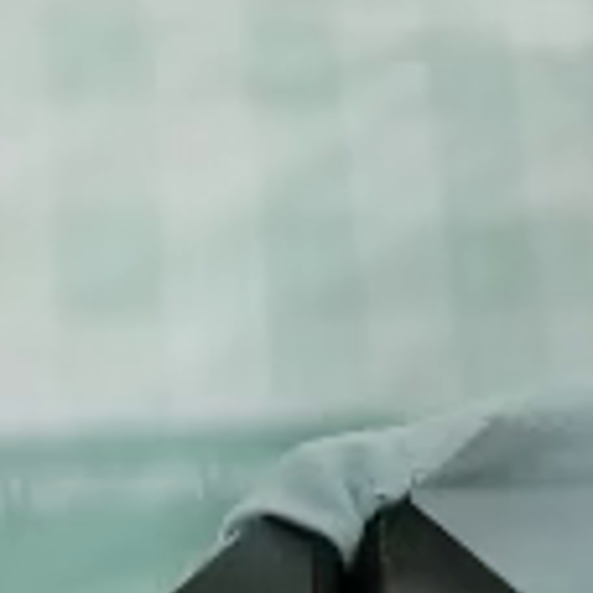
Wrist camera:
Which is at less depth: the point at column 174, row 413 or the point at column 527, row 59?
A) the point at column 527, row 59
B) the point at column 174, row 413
B

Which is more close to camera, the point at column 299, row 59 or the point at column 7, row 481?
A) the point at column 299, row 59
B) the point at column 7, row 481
B

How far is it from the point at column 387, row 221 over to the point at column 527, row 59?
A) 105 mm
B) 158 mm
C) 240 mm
A

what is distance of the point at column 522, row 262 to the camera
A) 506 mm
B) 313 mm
A

